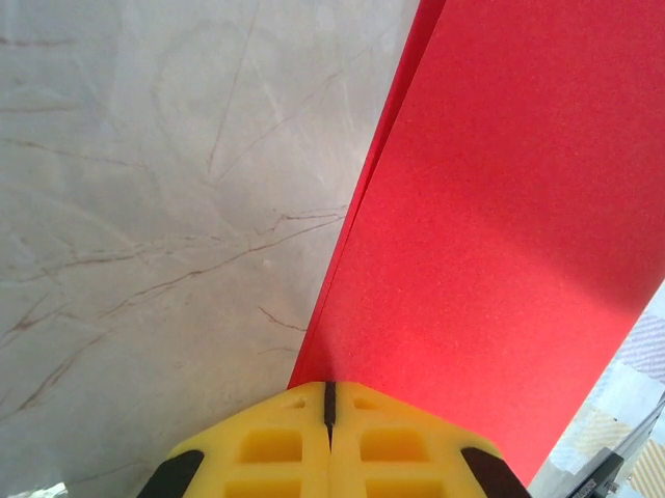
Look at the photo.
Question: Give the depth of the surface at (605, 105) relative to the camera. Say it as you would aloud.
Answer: Three inches.

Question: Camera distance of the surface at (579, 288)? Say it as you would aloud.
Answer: Four inches.

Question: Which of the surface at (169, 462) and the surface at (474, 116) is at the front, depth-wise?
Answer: The surface at (169, 462).

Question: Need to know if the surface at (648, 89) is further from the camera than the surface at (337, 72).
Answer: Yes.

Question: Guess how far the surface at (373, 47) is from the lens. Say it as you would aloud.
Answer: Three inches.

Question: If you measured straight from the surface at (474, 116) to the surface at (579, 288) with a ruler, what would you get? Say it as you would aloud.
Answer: Two inches.

